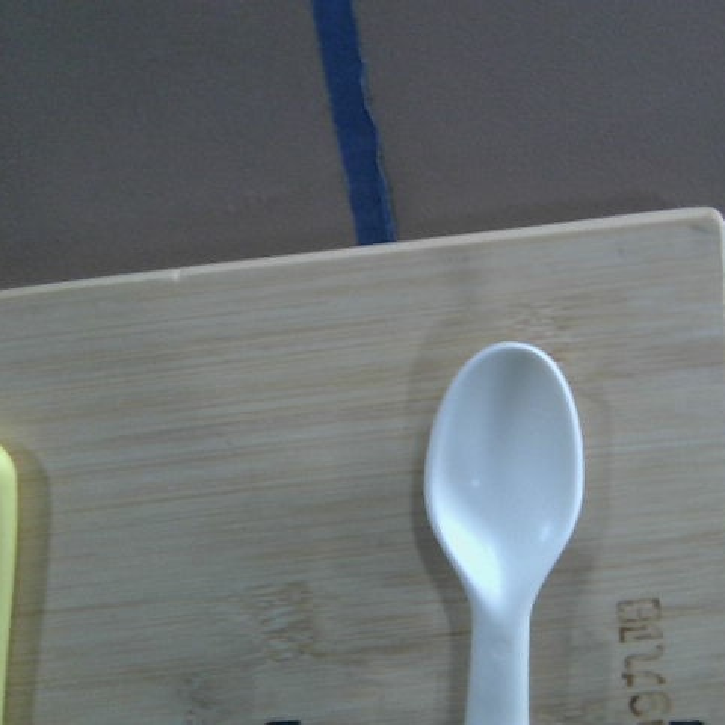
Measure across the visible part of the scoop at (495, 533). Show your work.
Actual size: about 2.9 cm
Edges: (434, 533), (573, 533)
Size in the image = 573 - 434 = 139 px
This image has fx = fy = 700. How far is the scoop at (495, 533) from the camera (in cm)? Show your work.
Distance = focal length * actual size / size in the image = 700 * 2.9 / 139 = 14.6 cm
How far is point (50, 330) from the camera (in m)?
0.153
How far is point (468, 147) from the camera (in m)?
0.162
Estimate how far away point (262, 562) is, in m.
0.158
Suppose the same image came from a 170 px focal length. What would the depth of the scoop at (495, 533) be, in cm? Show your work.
Distance = focal length * actual size / size in the image = 170 * 2.9 / 139 = 3.5 cm
